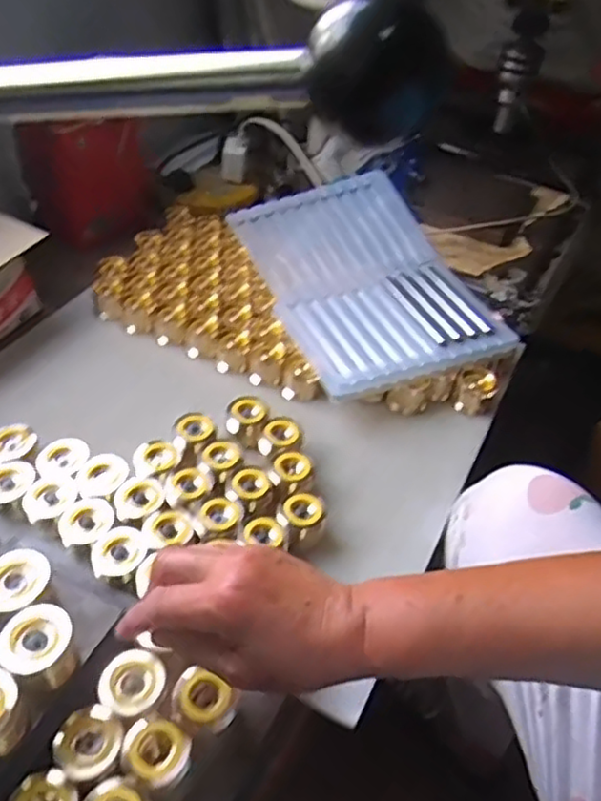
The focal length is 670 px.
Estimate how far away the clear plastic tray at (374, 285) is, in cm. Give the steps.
Edge pixels: (228, 217), (519, 346)
Real size ≈ 37.0 cm
Apparent size = √((519 - 228)² + (346 - 217)²) = 318 px
Distance from the camera = focal length × real size / apparent size = 670 × 37.0 / 318 = 78.0 cm
